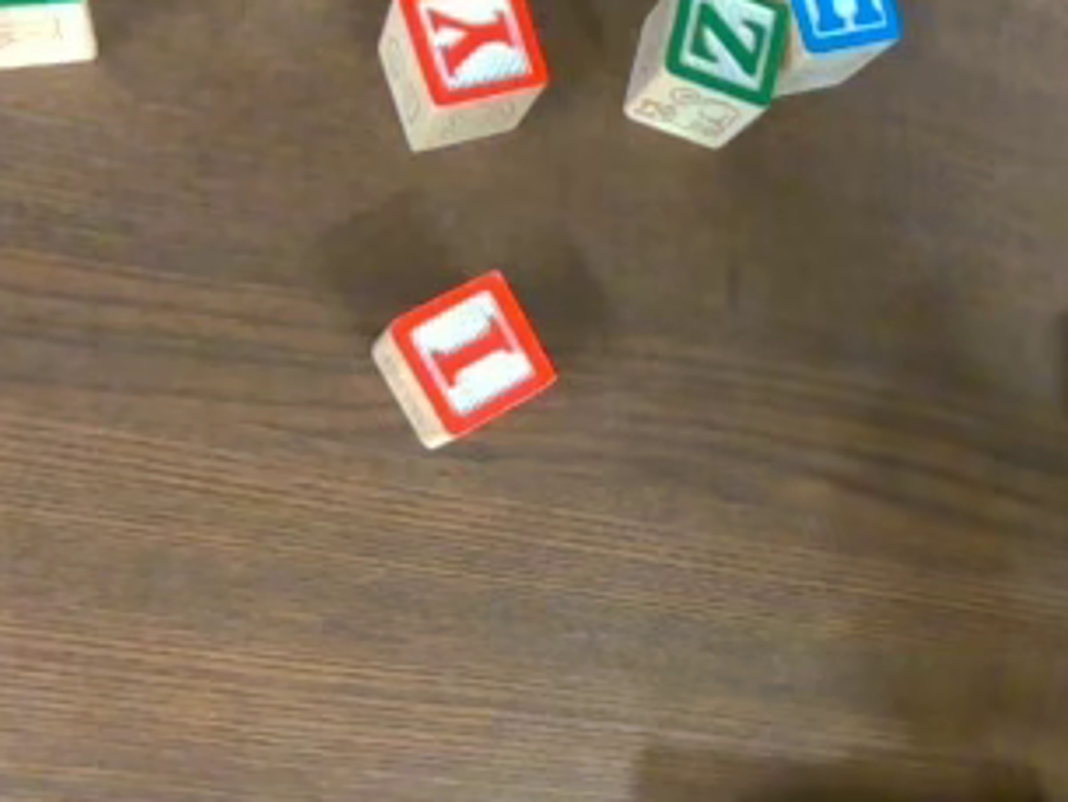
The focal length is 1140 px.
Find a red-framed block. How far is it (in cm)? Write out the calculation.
Location: (463, 362)
Endpoints: (398, 395), (527, 325)
Span in pixels = √((527 - 398)² + (395 - 325)²) = 147 px
Real span ≈ 3.5 cm
Depth = focal length · real span / span in pixels = 1140 · 3.5 / 147 = 27.1 cm
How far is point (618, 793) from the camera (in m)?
0.300
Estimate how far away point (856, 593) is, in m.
0.323
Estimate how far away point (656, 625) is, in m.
0.306
